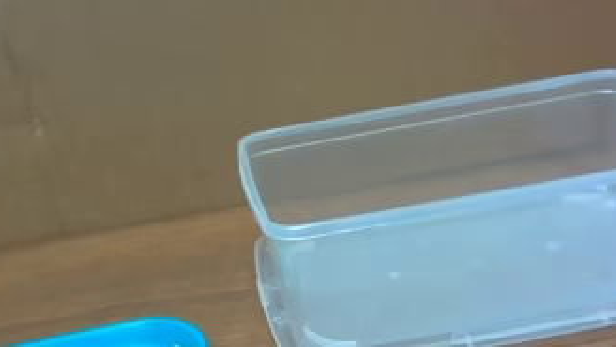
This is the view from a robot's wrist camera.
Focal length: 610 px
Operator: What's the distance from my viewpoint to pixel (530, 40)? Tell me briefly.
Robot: The camera is 24.8in from pixel (530, 40).
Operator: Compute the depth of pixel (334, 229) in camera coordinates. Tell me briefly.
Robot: 13.3in.
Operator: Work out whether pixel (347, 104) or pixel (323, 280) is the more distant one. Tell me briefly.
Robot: Farther: pixel (347, 104)
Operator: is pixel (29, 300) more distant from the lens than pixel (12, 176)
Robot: no
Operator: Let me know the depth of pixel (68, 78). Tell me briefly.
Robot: It's roughly 21.9in from the lens.
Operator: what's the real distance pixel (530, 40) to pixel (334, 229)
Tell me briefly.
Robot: My estimate is 15.0in.
